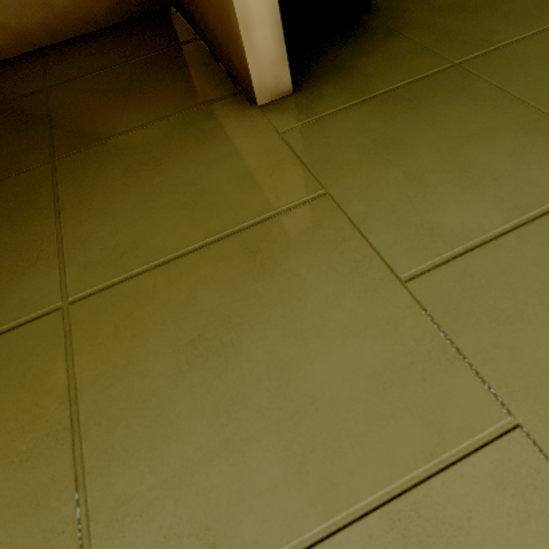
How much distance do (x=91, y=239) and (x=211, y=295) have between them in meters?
0.32

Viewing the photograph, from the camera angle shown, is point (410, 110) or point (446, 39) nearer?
point (410, 110)

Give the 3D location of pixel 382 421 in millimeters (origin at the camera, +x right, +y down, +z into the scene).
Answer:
(138, 184, 548)

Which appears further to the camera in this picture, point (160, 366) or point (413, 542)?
point (160, 366)

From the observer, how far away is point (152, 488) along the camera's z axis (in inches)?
21.9

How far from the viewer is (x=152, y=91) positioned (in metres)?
1.23

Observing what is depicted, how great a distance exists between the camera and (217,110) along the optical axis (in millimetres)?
1100

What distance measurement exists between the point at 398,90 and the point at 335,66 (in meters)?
0.22

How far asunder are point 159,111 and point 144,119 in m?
0.05

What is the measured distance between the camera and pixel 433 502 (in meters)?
0.48

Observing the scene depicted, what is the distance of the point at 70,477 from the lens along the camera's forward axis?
0.59 m

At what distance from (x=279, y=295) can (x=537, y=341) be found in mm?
374

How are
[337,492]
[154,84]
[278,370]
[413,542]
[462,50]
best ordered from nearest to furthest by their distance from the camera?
[413,542] < [337,492] < [278,370] < [462,50] < [154,84]

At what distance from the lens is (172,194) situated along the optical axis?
91cm

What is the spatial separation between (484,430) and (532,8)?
123 cm

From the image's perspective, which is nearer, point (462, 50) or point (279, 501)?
point (279, 501)

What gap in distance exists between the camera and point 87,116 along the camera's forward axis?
120 cm

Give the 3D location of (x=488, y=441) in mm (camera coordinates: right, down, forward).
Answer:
(255, 197, 510)

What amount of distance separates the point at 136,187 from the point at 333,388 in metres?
0.63

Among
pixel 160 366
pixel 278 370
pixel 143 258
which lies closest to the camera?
pixel 278 370

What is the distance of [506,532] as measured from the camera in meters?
0.46

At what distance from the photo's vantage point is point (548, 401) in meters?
0.52

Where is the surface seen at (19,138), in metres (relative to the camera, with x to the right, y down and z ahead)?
(-0.70, -0.38, 1.19)
